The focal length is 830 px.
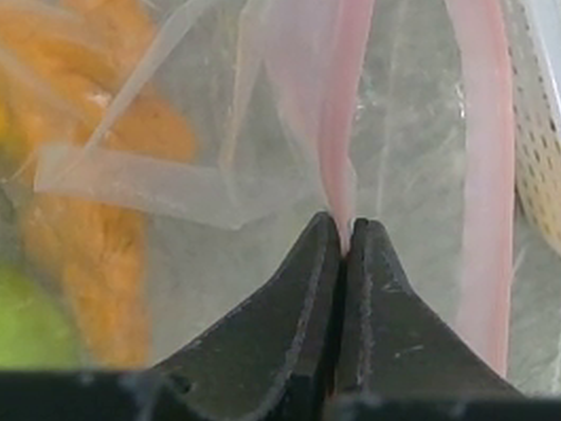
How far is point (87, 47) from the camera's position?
0.33m

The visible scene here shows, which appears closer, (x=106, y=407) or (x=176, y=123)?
(x=106, y=407)

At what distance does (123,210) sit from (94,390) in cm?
29.7

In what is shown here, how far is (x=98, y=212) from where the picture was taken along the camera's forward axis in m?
0.32

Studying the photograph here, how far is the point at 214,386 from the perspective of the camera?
78mm

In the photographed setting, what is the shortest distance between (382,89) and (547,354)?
18.3 cm

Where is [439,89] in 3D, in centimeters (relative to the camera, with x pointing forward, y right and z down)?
(40.2, 7.9, -6.0)

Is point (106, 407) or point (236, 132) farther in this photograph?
point (236, 132)

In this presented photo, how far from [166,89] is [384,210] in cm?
12.5

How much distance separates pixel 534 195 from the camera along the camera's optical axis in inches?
16.04

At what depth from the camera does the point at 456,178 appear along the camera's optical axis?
0.41 metres

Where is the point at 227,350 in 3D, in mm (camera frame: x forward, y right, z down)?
(88, -5, 14)

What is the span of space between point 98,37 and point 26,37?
2.7 cm

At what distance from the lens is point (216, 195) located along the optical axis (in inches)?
13.52

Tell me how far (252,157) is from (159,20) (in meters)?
0.07

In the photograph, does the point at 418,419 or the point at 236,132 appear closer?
the point at 418,419

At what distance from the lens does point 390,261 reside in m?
0.12

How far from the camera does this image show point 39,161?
314 millimetres

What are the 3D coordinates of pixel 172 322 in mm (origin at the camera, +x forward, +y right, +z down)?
(354, -43, 45)

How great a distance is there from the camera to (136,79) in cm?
33.3

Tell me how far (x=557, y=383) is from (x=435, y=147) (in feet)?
0.53
